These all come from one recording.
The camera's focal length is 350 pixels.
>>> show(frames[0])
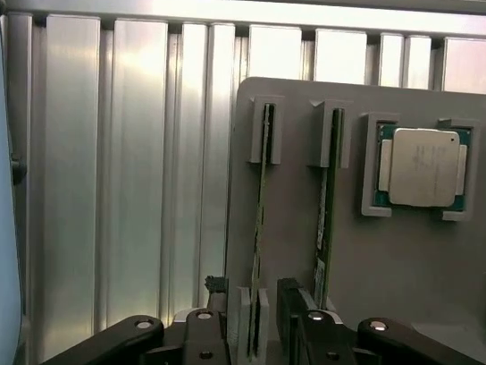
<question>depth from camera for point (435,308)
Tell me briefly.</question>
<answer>Estimated at 216 millimeters.</answer>
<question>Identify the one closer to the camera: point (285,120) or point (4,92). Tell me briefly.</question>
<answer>Point (4,92) is in front.</answer>
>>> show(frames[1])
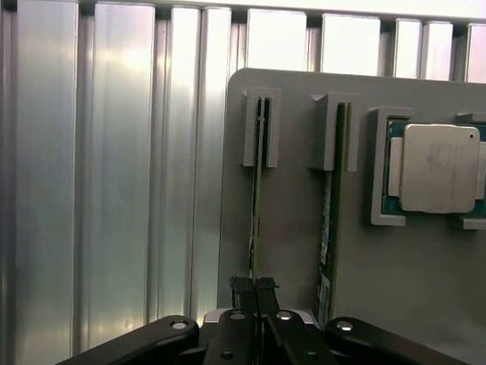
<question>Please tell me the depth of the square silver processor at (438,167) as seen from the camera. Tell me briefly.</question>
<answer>I'd estimate 173 millimeters.</answer>
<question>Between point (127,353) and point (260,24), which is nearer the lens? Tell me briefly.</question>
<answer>Should be point (127,353).</answer>
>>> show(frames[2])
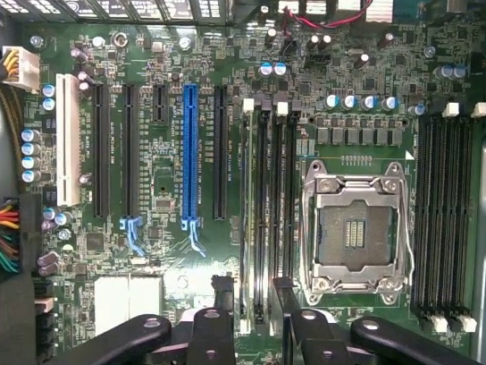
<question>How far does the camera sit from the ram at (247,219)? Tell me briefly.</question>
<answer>Its depth is about 246 millimeters.</answer>
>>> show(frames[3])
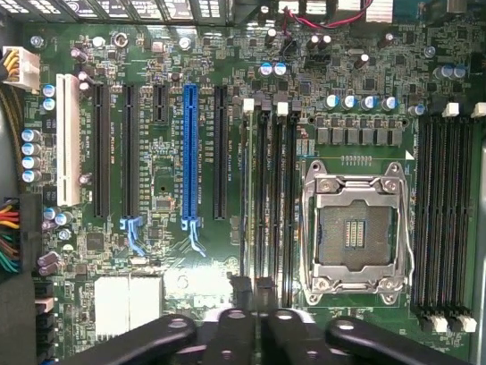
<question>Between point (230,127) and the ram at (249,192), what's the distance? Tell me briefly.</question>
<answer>47 millimeters or so.</answer>
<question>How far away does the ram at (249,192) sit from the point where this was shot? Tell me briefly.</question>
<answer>About 245 millimeters from the camera.</answer>
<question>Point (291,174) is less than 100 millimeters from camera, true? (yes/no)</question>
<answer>No.</answer>
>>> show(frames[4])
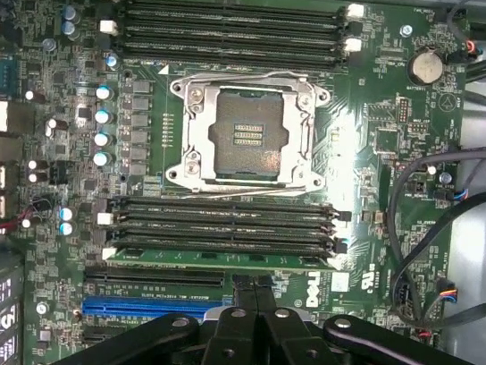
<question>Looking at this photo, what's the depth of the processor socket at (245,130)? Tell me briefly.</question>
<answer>Maybe 226 millimeters.</answer>
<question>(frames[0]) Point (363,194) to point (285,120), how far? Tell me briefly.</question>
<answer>Around 61 millimeters.</answer>
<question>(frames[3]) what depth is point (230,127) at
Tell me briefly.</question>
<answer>243 millimeters or so.</answer>
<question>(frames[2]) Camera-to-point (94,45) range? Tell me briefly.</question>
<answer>The depth is 236 millimeters.</answer>
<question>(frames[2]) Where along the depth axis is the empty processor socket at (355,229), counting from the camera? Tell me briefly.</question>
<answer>It's 249 millimeters away.</answer>
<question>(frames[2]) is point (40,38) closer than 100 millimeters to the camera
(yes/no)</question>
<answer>No.</answer>
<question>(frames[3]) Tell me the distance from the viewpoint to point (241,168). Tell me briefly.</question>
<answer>Roughly 245 millimeters.</answer>
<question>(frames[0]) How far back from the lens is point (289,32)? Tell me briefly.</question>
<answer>208 millimeters or so.</answer>
